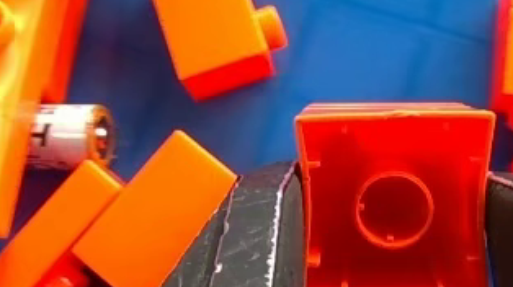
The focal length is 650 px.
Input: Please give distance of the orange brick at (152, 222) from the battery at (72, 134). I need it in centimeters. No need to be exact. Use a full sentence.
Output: The distance separating the orange brick at (152, 222) and the battery at (72, 134) is roughly 2 centimeters.
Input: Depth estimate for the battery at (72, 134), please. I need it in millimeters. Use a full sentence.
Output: The camera sees the battery at (72, 134) at a depth of 119 millimeters.
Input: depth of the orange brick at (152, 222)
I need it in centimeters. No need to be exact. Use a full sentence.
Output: The estimated depth of the orange brick at (152, 222) from the camera is 12 centimeters.
